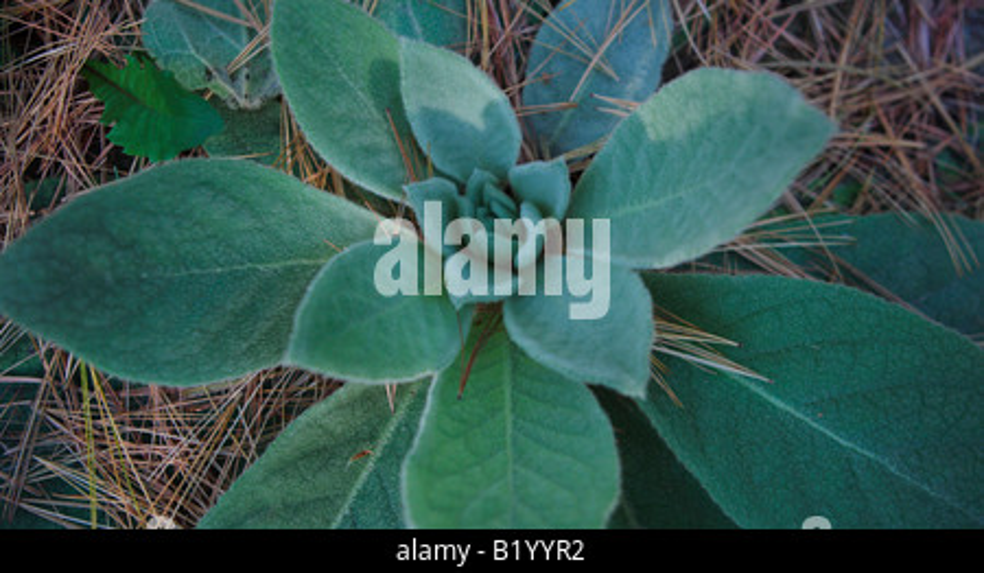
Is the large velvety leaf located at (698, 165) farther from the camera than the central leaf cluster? Nope.
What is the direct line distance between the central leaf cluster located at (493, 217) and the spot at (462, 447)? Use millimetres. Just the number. 117
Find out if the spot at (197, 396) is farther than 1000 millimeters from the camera Nope.
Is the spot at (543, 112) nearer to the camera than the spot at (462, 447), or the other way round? spot at (462, 447)
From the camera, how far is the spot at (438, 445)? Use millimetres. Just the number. 425
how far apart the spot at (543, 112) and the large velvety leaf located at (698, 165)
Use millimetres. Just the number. 153
